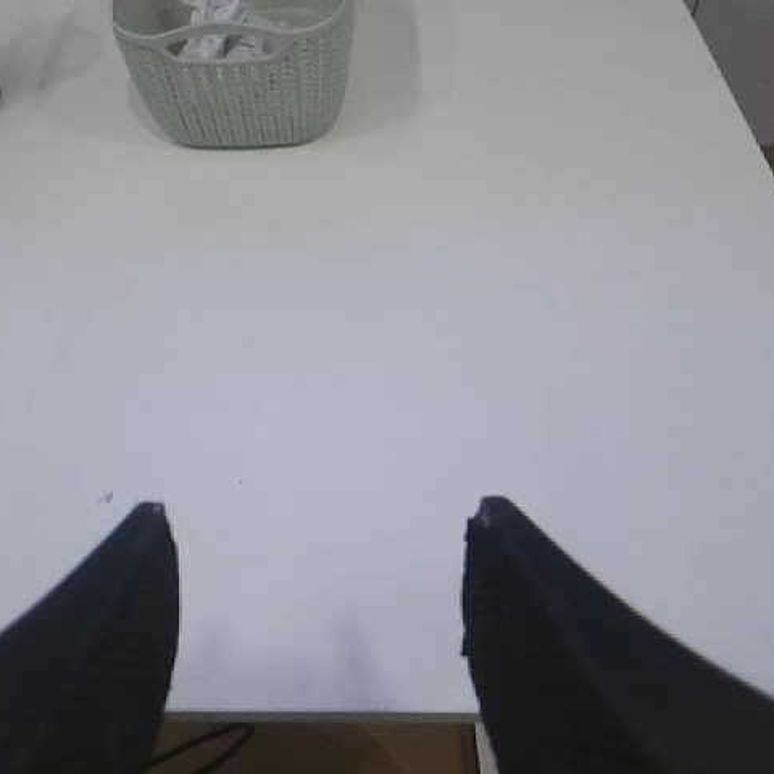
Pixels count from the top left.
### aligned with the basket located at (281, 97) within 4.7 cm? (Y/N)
Y

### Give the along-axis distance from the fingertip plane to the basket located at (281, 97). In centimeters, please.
43.7

